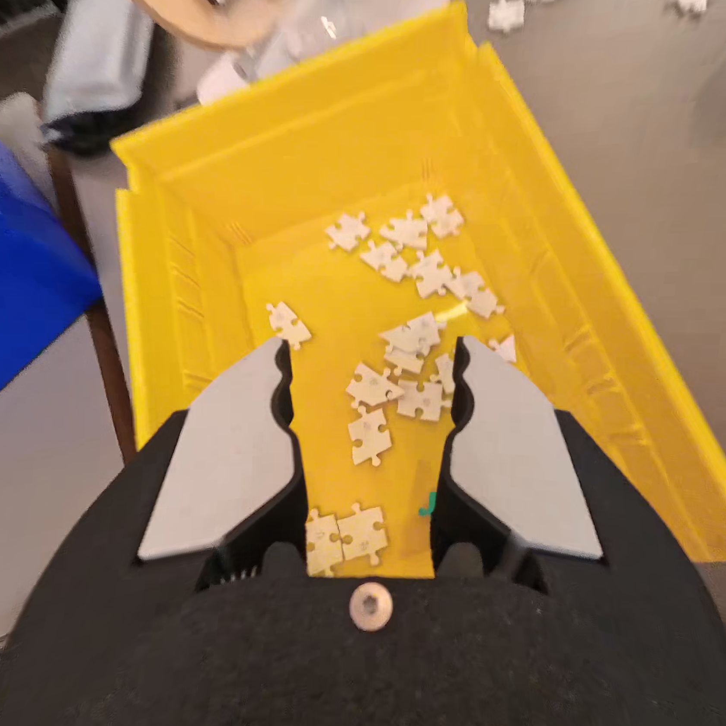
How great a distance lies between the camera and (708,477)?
11.5 cm

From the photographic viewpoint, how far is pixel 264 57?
1.120ft

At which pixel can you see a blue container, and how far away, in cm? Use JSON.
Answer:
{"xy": [15, 272], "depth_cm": 27.0}

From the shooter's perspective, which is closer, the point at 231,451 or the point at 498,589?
the point at 498,589

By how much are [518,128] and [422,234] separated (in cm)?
10.6

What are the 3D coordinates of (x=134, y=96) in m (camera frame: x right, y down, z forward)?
(-0.210, -0.246, 0.330)

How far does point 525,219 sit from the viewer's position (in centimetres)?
18.0

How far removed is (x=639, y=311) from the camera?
128 millimetres

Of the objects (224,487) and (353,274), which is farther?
(353,274)

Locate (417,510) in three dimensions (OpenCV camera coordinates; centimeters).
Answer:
(3.5, 9.2, 21.8)

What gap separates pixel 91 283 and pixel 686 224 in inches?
18.40

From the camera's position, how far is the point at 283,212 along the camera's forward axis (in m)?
0.278

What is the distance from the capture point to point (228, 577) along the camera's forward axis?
0.065m

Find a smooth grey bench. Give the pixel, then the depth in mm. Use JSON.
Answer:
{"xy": [635, 174], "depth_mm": 245}

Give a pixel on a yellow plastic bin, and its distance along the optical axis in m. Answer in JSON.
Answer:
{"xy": [276, 182], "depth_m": 0.252}

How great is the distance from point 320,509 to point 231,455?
17.1 centimetres

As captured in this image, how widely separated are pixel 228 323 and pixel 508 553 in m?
0.231

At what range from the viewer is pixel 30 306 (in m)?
0.295

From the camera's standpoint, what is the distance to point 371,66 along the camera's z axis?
200 millimetres

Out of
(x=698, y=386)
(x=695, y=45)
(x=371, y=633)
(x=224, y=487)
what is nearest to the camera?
(x=371, y=633)
